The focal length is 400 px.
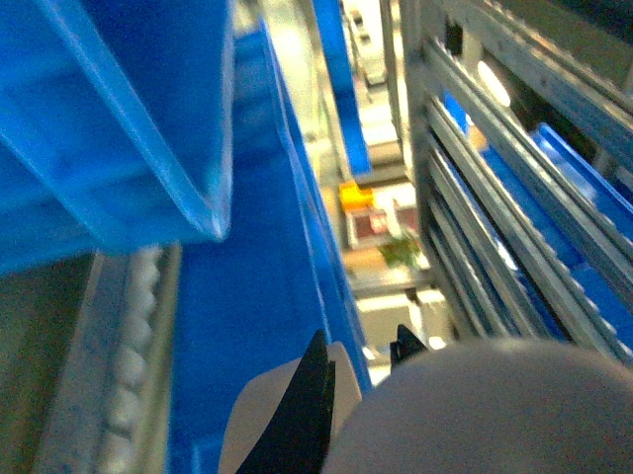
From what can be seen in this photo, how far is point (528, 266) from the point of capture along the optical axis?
0.66 meters

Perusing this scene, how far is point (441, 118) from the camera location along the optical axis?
0.94 m

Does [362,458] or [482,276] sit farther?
[482,276]

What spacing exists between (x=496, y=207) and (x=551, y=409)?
0.72 meters

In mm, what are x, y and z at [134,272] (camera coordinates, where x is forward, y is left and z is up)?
(353, 171, -23)

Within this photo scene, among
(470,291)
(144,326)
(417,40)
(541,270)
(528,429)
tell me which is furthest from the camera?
(470,291)

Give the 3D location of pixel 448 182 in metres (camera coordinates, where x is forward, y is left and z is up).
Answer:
(1.004, -0.307, 0.161)

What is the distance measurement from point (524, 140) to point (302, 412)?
66.6 cm

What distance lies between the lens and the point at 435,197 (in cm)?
119.6

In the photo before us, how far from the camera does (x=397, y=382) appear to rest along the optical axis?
0.07m

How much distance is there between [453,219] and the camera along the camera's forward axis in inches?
42.55

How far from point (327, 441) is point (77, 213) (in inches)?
4.13

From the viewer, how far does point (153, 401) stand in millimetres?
314

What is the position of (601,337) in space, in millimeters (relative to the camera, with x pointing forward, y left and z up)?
(548, -381, -127)

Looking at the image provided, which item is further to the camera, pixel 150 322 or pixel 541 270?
pixel 541 270

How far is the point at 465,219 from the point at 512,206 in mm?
250

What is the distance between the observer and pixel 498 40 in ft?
1.94

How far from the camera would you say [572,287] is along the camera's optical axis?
23.39 inches

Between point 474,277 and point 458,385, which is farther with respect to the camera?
point 474,277

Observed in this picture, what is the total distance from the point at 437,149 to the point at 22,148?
1.02 m

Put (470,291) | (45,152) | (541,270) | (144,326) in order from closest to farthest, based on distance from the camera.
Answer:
1. (45,152)
2. (144,326)
3. (541,270)
4. (470,291)

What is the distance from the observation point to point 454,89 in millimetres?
803

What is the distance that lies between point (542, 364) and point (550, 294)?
0.64 metres
